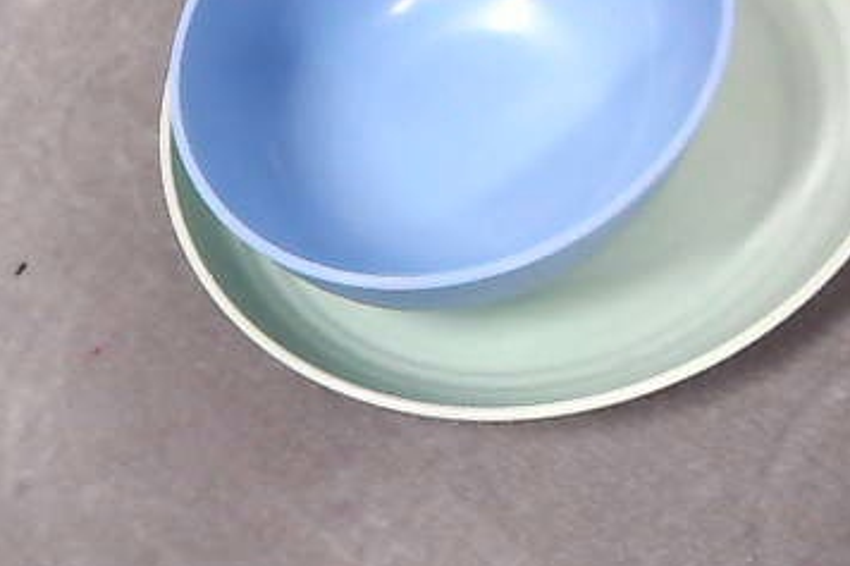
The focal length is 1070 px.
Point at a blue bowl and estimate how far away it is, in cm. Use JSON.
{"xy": [435, 77], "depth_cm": 31.5}
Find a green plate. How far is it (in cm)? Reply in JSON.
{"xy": [791, 165], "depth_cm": 28.2}
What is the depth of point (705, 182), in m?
0.29
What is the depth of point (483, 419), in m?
0.27
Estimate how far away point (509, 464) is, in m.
0.28
